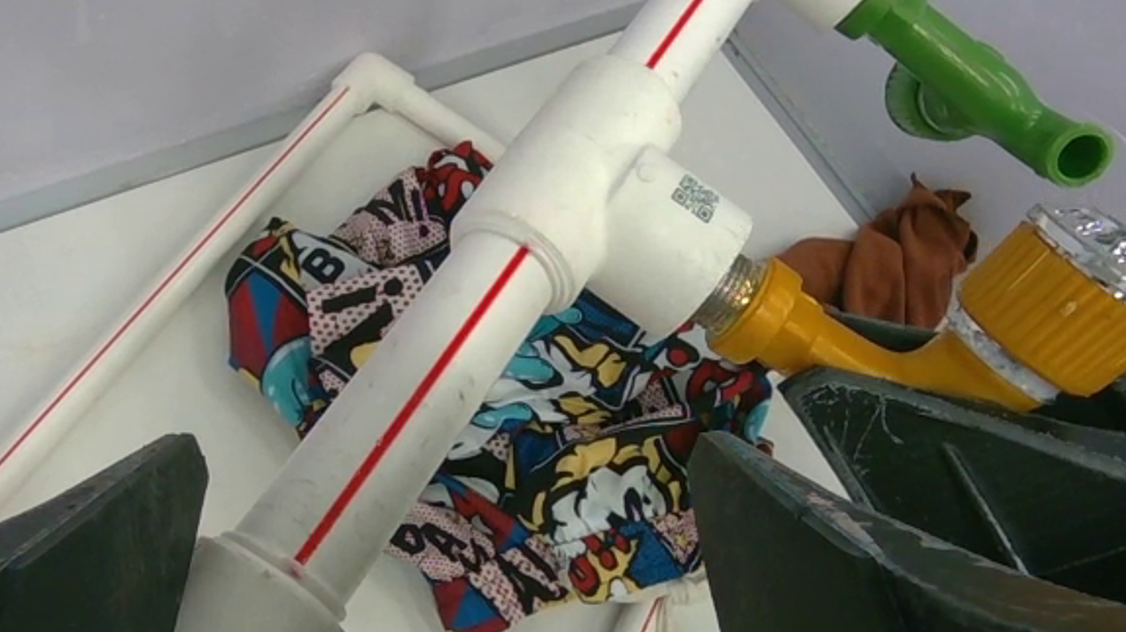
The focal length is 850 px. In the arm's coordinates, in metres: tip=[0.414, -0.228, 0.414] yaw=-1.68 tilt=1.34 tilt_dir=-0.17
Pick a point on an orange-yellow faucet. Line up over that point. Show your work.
Orange-yellow faucet: pixel (1070, 302)
Spot straight below the gripper: (430, 472)
Gap right in the image ≈ 0.133 m
Gap up in the image ≈ 0.036 m
Image right, in the arm's axes = (cos(yaw), sin(yaw)) = (cos(-1.68), sin(-1.68)) = (-0.109, -0.994)
Image up, in the arm's axes = (-sin(yaw), cos(yaw)) = (0.994, -0.109)
Move = gap right · image right + gap up · image up = 0.133 · (-0.109, -0.994) + 0.036 · (0.994, -0.109) = (0.021, -0.136) m
Target = tip + move = (0.414, -0.228) + (0.021, -0.136) = (0.435, -0.364) m
Length of the move = √(0.021² + (-0.136)²) = 0.138 m
Lined up before the move (within 0.02 m)? 0.138 ≥ 0.02, so no
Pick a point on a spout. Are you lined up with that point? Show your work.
Spout: pixel (954, 94)
Spot straight below the gripper: (430, 472)
Gap right in the image ≈ 0.184 m
Gap up in the image ≈ 0.149 m
Image right, in the arm's axes = (cos(yaw), sin(yaw)) = (cos(-1.68), sin(-1.68)) = (-0.109, -0.994)
Image up, in the arm's axes = (-sin(yaw), cos(yaw)) = (0.994, -0.109)
Move = gap right · image right + gap up · image up = 0.184 · (-0.109, -0.994) + 0.149 · (0.994, -0.109) = (0.128, -0.199) m
Target = tip + move = (0.414, -0.228) + (0.128, -0.199) = (0.542, -0.427) m
Length of the move = √(0.128² + (-0.199)²) = 0.237 m
Lined up (within 0.02 m)? 0.237 ≥ 0.02, so no
